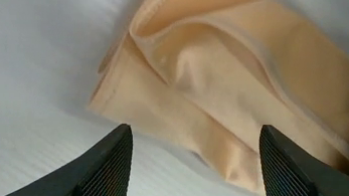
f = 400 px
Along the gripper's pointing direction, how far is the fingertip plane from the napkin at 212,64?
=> 6.4 cm.
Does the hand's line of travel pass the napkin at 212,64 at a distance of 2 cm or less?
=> No.
